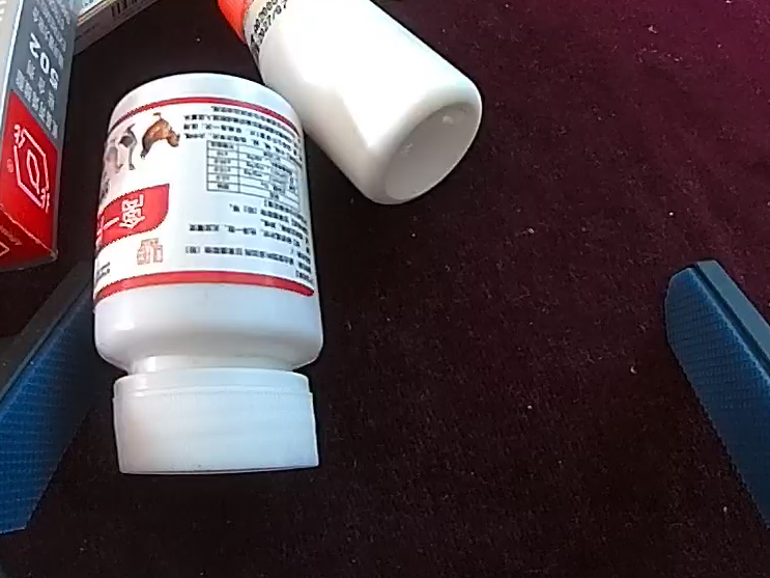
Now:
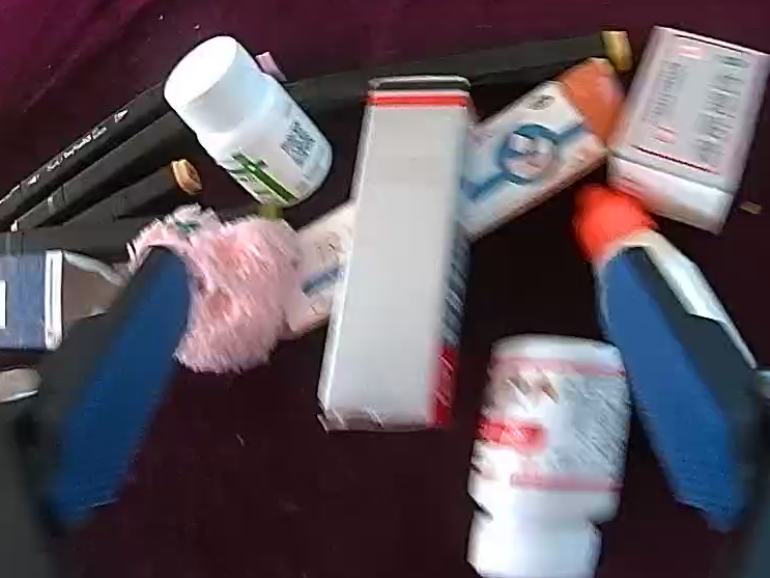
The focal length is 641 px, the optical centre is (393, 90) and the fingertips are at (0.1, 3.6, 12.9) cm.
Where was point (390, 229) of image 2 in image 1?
out of view
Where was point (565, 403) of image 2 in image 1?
[189, 144]
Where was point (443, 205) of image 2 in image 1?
out of view
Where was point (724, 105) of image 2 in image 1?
out of view
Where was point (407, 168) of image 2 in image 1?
out of view
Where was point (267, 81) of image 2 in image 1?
out of view
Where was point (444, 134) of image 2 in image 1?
out of view
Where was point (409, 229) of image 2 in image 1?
out of view
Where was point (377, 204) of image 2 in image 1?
out of view
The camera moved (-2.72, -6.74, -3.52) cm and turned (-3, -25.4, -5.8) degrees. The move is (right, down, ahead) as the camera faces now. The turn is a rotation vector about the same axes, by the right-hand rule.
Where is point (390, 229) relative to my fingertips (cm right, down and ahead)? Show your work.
Same point in image 1: out of view, so can't triangulate
Estimated depth ≈ 15.6 cm
Right of the camera = (x − centre x) × depth / focal length = (390 − 393) × 15.6 / 641 = -0.1 cm
Down from the camera = (y − centre y) × depth / focal length = (229 − 90) × 15.6 / 641 = 3.4 cm
Offset = (right, down, depth) − fingertips = (-0.1, 3.4, 15.6) − (0.1, 3.6, 12.9) = (-0.2, -0.2, 2.7) cm
Between the fingers? no
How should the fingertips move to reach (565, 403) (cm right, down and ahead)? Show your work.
Same point in image 1: (189, 144)
Lens distortion: too large to triangulate
Estimated depth ≈ 12.8 cm
Right of the camera ≈ 3.9 cm
Down from the camera ≈ 7.0 cm
Offset = (right, down, depth) − fingertips = (3.9, 7.0, 12.8) − (0.1, 3.6, 12.9) = (3.8, 3.4, -0.1) cm
Between the fingers? no
